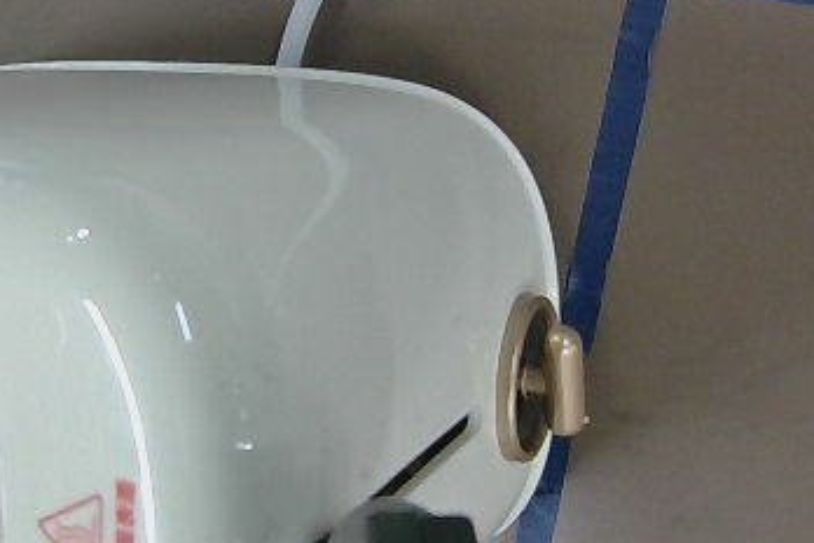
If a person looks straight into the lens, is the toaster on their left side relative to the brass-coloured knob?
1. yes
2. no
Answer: 2.
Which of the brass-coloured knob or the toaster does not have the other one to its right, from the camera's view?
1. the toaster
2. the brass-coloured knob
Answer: 2.
